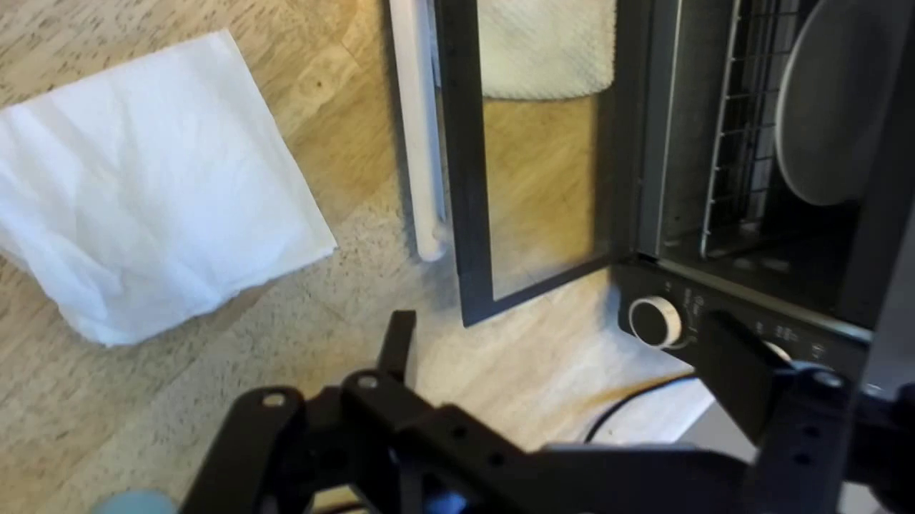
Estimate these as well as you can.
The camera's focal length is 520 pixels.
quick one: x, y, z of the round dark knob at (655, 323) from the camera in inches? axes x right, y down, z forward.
[6.2, 2.0, 16.6]

